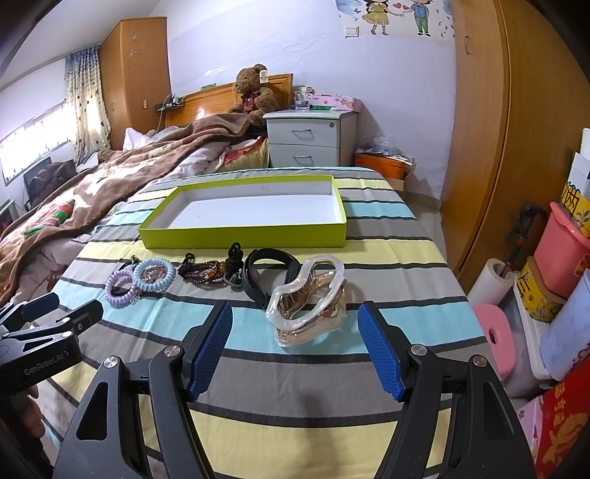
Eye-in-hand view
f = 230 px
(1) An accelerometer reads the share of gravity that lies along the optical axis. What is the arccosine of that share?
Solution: 53°
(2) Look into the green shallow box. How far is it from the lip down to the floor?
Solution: 0.03 m
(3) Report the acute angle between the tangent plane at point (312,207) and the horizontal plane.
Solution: 1°
